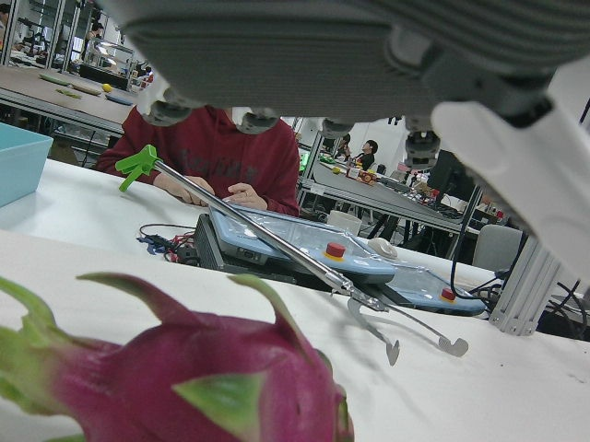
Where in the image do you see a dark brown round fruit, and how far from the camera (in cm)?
I can't answer that: there isn't a dark brown round fruit in the photo.
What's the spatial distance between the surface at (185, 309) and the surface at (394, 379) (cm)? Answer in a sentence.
As the crow flies, the surface at (185, 309) to the surface at (394, 379) is 27 cm.
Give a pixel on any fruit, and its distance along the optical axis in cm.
(183, 388), 16 cm
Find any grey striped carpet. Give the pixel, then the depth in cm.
No grey striped carpet in view, so I can't say.
